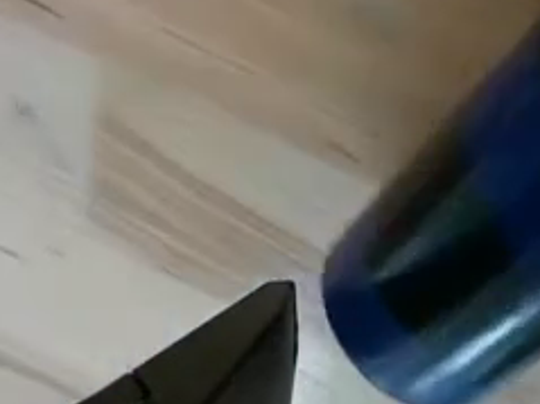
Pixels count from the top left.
I want to know how far the point at 227,168 is from the camera. Give it in inches.
5.4in
camera to the point at 315,66 distance pls
Give it in inches.
4.6in
Report the depth value at the point at 459,267. Give it in inches.
3.5in
what depth is the point at 446,206 at
Give it in inches.
3.5in
How far does the point at 84,132 lie from the point of view of this shot in inches?
5.7in
